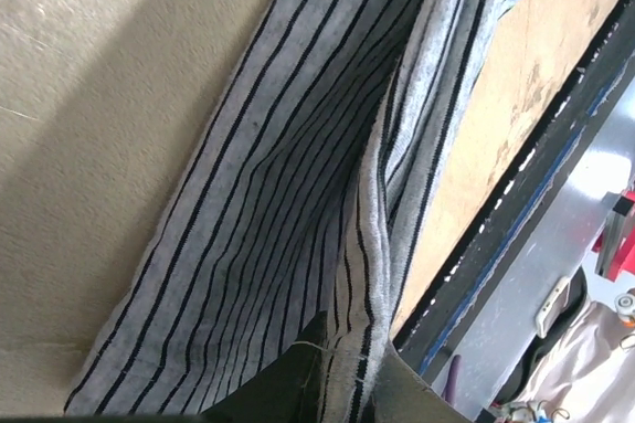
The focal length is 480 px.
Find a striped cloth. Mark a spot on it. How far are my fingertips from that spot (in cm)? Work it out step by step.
Where the fingertips would meet: at (350, 323), depth: about 14.8 cm
Striped cloth: at (284, 242), depth: about 14.7 cm
Forward = object depth - fingertip depth = 14.7 - 14.8 = -0.1 cm
Right of the fingertips: about -2.0 cm
Down from the fingertips: about -2.5 cm
Distance = sqrt(forward^2 + right^2 + down^2) = sqrt((-0.1)^2 + (-2.0)^2 + (-2.5)^2) = 3.2 cm
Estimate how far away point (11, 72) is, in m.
0.080
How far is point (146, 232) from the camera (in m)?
0.118
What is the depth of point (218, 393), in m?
0.148
